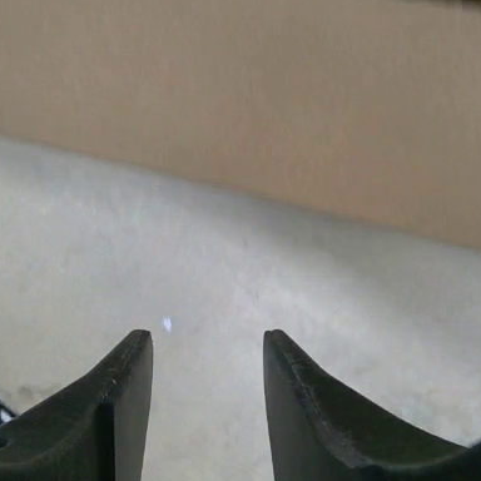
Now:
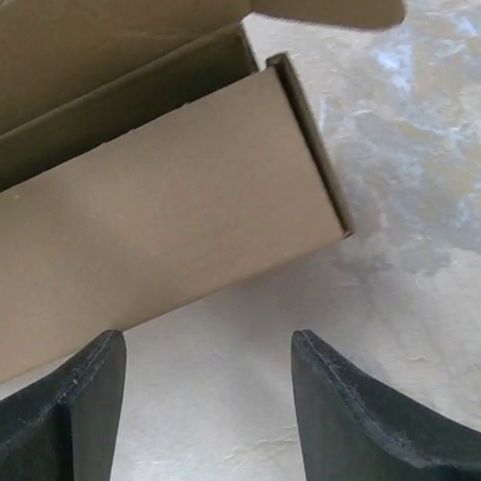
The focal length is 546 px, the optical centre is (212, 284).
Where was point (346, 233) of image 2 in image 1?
moved
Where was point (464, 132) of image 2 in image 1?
out of view
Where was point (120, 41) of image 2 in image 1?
out of view
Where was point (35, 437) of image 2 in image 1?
on the gripper
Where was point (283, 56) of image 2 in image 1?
moved
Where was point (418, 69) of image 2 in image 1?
out of view
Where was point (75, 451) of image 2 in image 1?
on the gripper
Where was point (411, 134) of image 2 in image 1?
out of view
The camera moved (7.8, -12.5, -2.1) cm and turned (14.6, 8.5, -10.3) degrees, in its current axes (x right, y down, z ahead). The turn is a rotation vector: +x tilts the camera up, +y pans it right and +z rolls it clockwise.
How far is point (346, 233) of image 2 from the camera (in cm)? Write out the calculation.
Same point in image 1: it moved, so can't triangulate
Estimated depth ~ 14.3 cm
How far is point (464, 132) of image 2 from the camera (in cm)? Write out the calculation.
Same point in image 1: out of view, so can't triangulate
Estimated depth ~ 22.3 cm
